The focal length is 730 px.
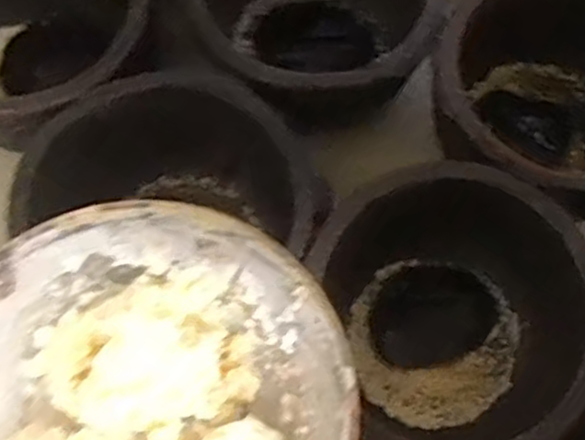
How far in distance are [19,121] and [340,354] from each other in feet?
0.730

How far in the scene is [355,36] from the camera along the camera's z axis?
47.7 centimetres

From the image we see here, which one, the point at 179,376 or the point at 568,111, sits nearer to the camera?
the point at 179,376

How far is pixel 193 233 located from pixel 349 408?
0.086 m

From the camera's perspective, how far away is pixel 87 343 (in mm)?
295

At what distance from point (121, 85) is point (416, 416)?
237 millimetres

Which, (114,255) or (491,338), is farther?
(491,338)

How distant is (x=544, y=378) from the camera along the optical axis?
0.476 m

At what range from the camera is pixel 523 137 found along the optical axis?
0.457m

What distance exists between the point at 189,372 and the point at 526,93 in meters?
0.295

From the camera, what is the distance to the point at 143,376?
0.284m

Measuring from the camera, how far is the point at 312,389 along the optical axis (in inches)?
11.21

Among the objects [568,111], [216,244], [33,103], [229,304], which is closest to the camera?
[216,244]

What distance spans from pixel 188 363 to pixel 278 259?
0.055 meters

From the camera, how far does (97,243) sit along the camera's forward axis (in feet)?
0.898

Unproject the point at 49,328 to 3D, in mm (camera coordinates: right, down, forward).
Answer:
(-95, 42, 297)

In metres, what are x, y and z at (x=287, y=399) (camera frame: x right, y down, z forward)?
(-0.002, 0.072, 0.298)

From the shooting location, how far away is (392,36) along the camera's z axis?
48.0 cm

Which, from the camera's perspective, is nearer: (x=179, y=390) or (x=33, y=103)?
(x=179, y=390)

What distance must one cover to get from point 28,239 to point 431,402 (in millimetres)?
237

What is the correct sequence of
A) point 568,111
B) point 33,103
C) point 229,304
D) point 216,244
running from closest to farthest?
point 216,244 → point 229,304 → point 33,103 → point 568,111

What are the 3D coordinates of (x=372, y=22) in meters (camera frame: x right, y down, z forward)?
(0.054, -0.132, 0.484)

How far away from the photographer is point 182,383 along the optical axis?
0.951 feet
